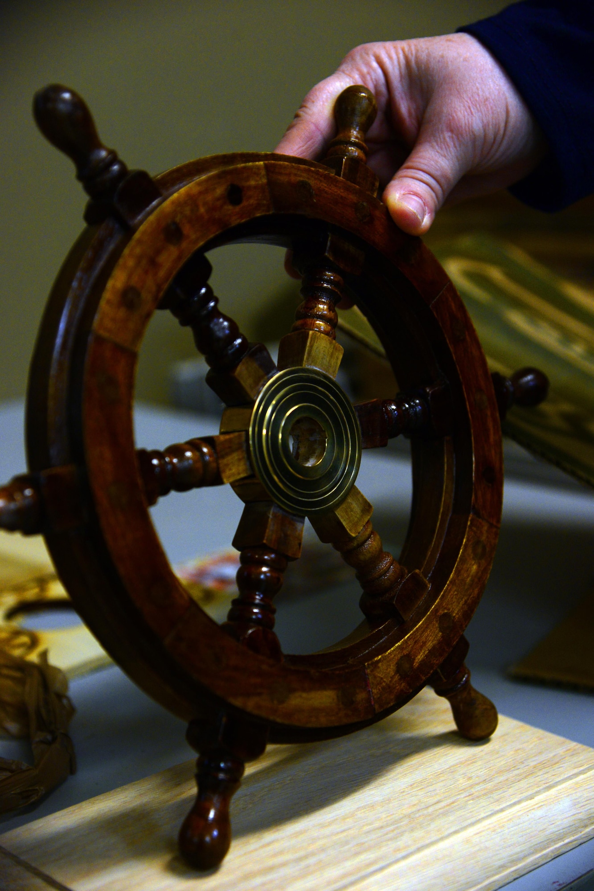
Tell me how wide the turned wooden spoke seen at <262, 573> is. Report lengths in inches.
=> approx. 0.8 in
How wide is the concentric brass rings from the gripper's point of view (inches)?
=> approx. 2.6 in
Can I get the width of the outer wooden rim (inches)?
=> approx. 9.7 in
Estimate the actual length of the turned wooden spoke seen at <262, 573>. Report lengths in inches.
=> approx. 2.5 in
Let me know the depth of the turned wooden spoke seen at <262, 573>. Report lengths in inches.
=> approx. 23.4 in
